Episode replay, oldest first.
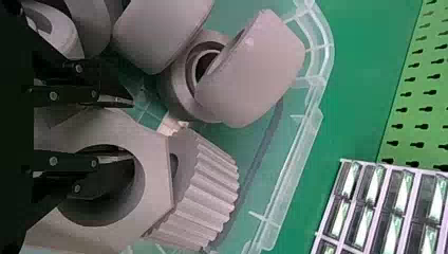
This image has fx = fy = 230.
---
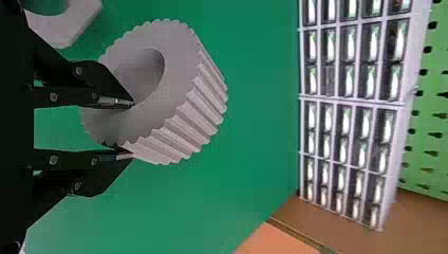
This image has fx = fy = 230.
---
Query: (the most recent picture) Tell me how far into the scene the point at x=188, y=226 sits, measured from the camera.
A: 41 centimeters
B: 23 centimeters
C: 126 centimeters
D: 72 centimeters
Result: A: 41 centimeters
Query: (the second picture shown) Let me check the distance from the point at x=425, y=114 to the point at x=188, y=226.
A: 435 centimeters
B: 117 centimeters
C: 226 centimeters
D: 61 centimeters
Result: D: 61 centimeters
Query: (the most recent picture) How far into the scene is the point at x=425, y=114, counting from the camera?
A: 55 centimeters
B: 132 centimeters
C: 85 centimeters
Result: A: 55 centimeters
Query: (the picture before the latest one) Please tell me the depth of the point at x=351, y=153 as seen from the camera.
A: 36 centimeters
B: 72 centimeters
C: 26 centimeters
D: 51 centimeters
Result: D: 51 centimeters
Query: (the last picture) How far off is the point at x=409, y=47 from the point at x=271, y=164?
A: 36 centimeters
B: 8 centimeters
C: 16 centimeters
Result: A: 36 centimeters
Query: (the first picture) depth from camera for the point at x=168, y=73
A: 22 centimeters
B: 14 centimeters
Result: A: 22 centimeters
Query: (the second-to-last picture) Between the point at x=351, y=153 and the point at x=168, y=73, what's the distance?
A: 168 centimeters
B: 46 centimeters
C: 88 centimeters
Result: B: 46 centimeters
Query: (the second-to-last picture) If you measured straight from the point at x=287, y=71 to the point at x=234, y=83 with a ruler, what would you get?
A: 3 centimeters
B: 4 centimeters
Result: B: 4 centimeters
